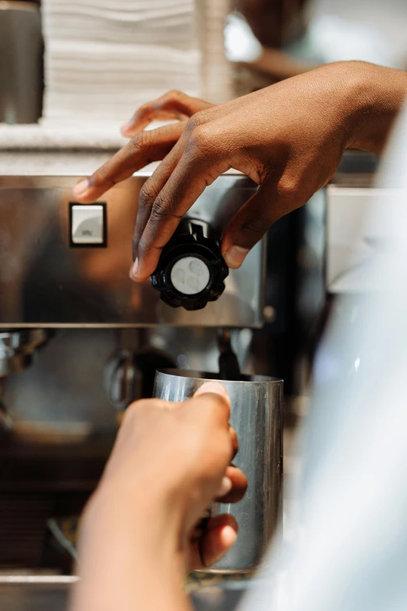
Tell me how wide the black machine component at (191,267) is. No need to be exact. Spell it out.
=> two inches
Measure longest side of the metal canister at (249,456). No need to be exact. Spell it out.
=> five inches
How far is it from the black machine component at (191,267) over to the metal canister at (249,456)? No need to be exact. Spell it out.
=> five inches
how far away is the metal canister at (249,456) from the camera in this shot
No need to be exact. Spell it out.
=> seventeen inches
